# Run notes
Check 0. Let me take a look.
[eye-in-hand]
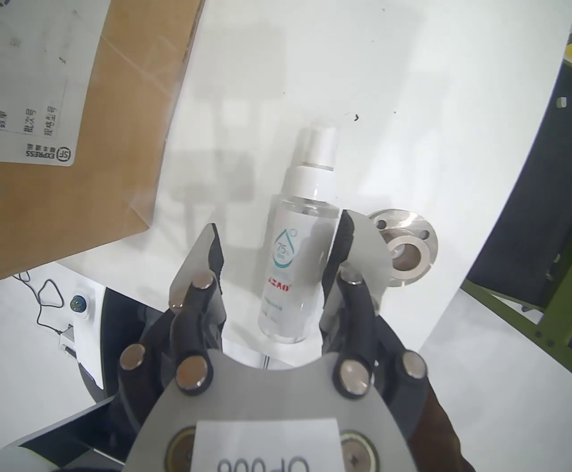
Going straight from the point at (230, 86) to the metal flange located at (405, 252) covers 16.7 centimeters.
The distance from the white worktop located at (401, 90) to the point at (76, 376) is 185.5 centimeters.
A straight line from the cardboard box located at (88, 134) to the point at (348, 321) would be 14.7 centimeters long.
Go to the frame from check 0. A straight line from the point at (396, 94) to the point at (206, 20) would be 13.9 centimeters long.
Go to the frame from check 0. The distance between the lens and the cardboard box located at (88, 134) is 10.4 centimeters.
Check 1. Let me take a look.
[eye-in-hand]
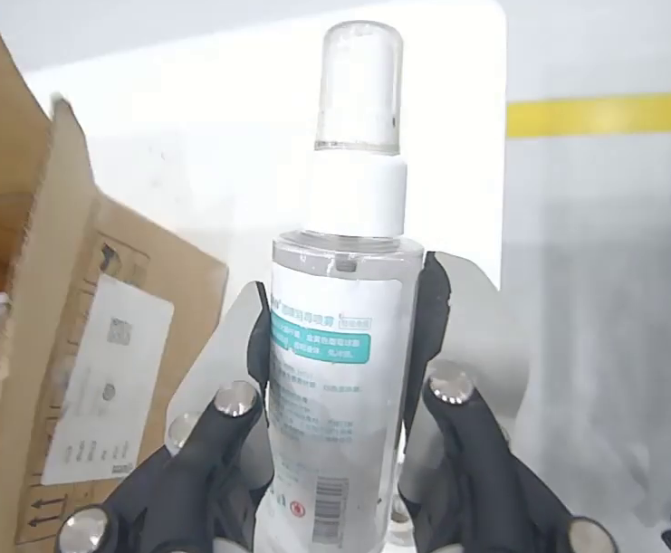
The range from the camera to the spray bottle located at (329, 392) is 10.0 centimeters.
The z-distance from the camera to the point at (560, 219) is 92.1 centimeters.
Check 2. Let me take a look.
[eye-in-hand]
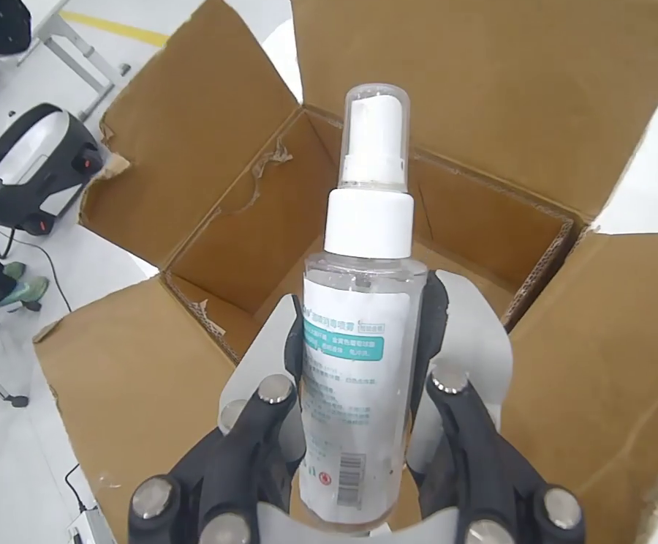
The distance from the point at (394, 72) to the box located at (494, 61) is 8.6 centimeters.
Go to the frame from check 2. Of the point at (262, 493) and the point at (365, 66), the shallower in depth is the point at (262, 493).
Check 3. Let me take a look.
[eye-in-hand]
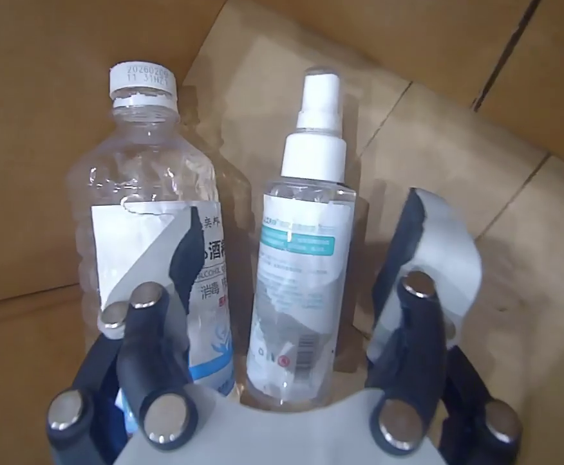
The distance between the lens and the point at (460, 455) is 6.8 centimeters.
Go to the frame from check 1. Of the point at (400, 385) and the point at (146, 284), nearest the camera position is the point at (400, 385).
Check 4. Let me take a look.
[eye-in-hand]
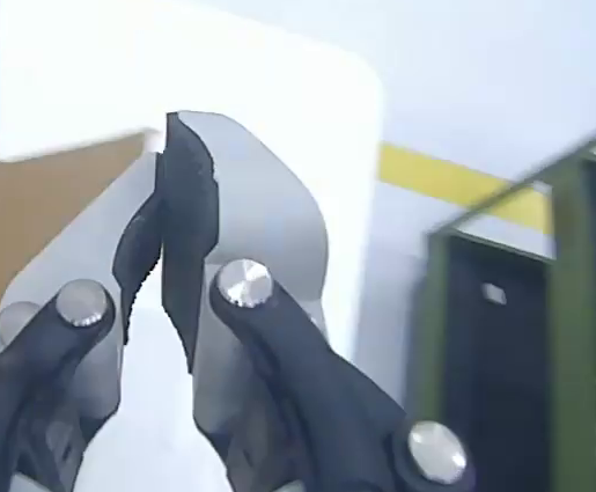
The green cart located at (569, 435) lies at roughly 72.0 centimeters from the camera.
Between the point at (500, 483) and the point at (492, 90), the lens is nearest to the point at (500, 483).
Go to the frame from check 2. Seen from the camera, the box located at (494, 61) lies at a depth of 21.7 centimeters.
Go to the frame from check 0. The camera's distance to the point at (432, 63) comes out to 12.4 centimeters.
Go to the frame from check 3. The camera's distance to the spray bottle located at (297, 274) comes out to 11.6 centimeters.
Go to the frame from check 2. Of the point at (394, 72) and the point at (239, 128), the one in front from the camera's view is the point at (394, 72).
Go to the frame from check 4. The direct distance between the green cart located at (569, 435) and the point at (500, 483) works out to 32.5 centimeters.
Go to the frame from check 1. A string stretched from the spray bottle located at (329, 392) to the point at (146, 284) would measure 24.7 centimeters.
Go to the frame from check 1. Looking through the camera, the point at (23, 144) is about 27.4 centimeters away.
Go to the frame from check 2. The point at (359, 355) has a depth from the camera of 9.6 centimeters.
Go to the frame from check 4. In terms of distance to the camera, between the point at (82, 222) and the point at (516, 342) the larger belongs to the point at (516, 342).
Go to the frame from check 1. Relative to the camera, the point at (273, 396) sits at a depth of 11.0 centimeters.
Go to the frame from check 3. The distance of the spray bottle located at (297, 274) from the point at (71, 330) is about 14.4 centimeters.
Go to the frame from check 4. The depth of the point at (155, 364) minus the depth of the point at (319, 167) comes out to -9.0 centimeters.
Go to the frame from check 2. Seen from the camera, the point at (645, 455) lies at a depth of 11.2 centimeters.
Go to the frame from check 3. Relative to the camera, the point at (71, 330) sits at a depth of 17.7 centimeters.
